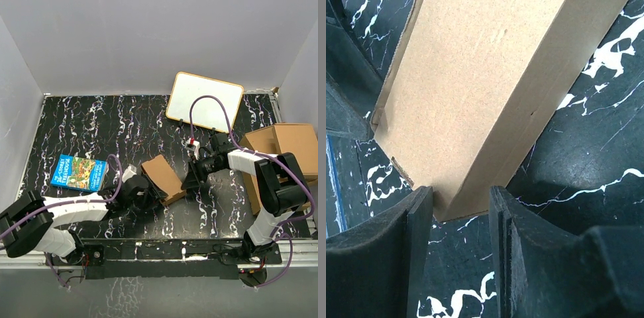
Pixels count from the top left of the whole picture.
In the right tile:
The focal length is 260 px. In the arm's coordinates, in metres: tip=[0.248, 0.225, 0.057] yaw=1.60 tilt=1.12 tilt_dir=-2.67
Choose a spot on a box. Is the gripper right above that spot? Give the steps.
Box: at (480, 92)
Going straight down, the gripper lands at: (460, 190)
Gap right in the image ≈ 0.023 m
Gap up in the image ≈ 0.049 m
Image right, in the arm's axes = (cos(yaw), sin(yaw)) = (cos(1.60), sin(1.60)) = (-0.029, 1.000)
Image up, in the arm's axes = (-sin(yaw), cos(yaw)) = (-1.000, -0.029)
Move = gap right * image right + gap up * image up = 0.023 * (-0.029, 1.000) + 0.049 * (-1.000, -0.029) = (-0.050, 0.022) m
Target = tip + move = (0.248, 0.225) + (-0.050, 0.022) = (0.198, 0.247) m
Distance to move = sqrt((-0.050)^2 + 0.022^2) = 0.055 m
Lined up (within 0.02 m)? 0.055 >= 0.02, so no
